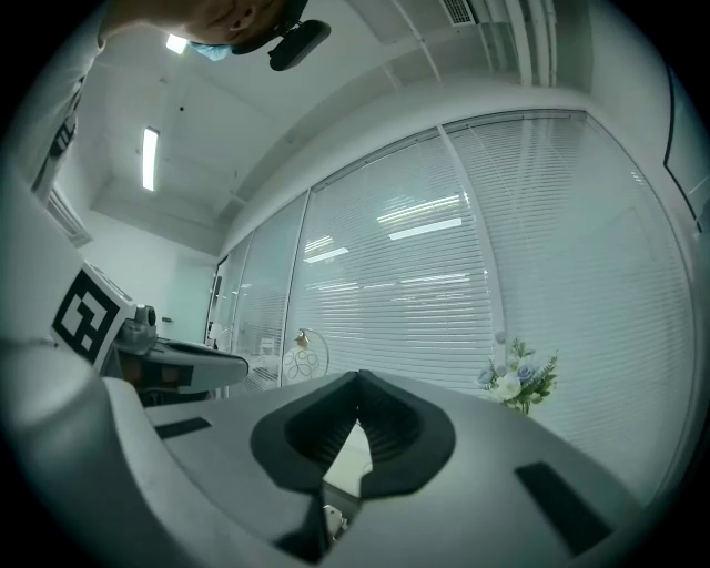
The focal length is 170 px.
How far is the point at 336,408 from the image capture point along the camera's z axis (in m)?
0.08

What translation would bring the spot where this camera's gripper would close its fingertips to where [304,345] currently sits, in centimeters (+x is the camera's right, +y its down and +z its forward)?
(-18.3, 16.8, 47.0)

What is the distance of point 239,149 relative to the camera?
1.82m

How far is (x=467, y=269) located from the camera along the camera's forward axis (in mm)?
546

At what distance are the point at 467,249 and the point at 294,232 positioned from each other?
1.22m

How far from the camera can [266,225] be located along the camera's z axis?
1759mm

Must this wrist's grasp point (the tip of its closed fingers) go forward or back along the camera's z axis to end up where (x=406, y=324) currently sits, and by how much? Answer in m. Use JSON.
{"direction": "forward", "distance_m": 0.517}

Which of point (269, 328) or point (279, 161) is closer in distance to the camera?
point (269, 328)

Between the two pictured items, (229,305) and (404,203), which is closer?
(404,203)

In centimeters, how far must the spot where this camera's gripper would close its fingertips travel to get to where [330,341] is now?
74.6

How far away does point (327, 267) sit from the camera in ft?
3.13

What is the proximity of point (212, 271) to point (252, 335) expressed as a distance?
3.14 metres

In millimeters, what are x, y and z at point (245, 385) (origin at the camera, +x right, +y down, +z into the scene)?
(-1026, 931, 1247)

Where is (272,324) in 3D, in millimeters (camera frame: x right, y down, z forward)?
(-619, 291, 1138)

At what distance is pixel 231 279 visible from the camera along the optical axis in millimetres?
2148

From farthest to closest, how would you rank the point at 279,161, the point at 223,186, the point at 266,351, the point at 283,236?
the point at 223,186 → the point at 279,161 → the point at 283,236 → the point at 266,351

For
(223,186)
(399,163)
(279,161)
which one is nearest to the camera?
(399,163)

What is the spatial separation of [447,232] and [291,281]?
981mm

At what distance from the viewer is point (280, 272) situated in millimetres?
1255

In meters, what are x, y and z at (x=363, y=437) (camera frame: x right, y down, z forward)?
(0.024, 0.576, 0.503)

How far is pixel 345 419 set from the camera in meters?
0.08

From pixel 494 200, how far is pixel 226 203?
14.179 ft

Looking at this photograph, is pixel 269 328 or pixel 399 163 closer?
pixel 399 163

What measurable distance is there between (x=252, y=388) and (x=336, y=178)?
6.206ft

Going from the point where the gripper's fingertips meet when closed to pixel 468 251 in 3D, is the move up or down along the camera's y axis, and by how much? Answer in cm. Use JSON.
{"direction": "up", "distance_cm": 17.9}

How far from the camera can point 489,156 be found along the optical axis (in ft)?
1.86

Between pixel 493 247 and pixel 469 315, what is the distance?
26.4cm
